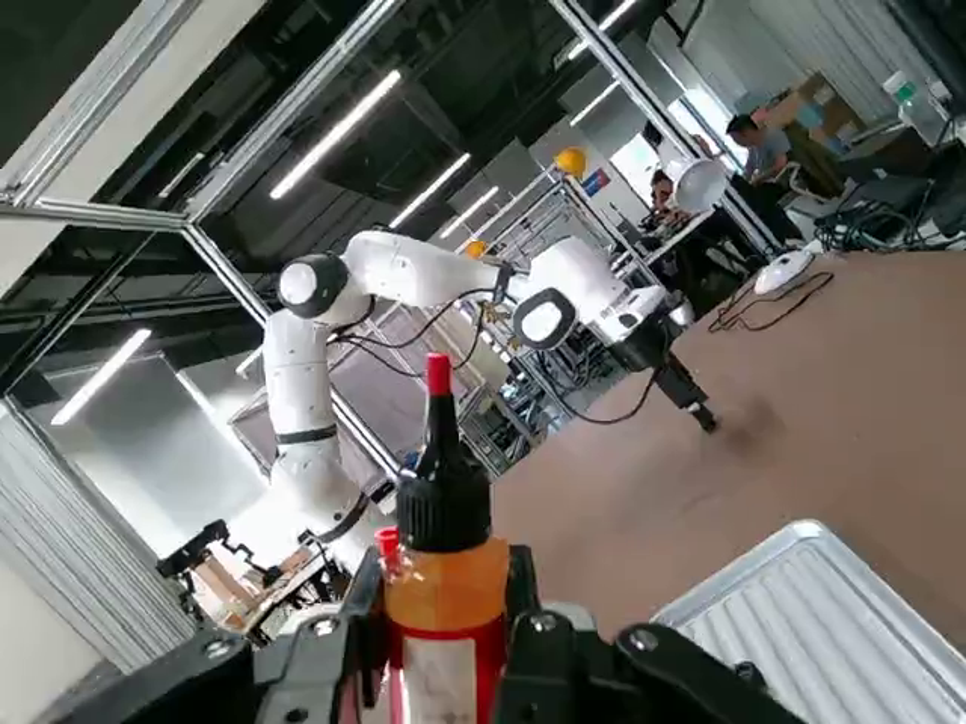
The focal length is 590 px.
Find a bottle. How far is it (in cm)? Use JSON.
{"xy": [447, 569], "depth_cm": 12.4}
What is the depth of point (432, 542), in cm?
12.6
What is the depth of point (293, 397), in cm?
97.7
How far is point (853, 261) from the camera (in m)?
1.065
